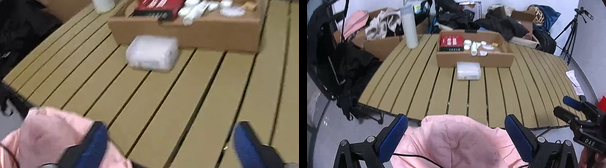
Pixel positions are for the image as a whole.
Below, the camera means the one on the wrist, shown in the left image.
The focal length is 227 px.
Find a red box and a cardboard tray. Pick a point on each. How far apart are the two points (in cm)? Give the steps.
Red box: at (160, 3), depth: about 55.8 cm
Cardboard tray: at (190, 35), depth: about 42.2 cm
Gap in the image plane: about 11.6 cm
Depth gap = 55.8 - 42.2 = 13.6 cm
Total distance = sqrt(gap in the image plane^2 + depth gap^2) = sqrt(11.6^2 + 13.6^2) = 17.9 cm
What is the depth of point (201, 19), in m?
0.393
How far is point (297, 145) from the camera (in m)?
0.257
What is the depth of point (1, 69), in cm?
85.5
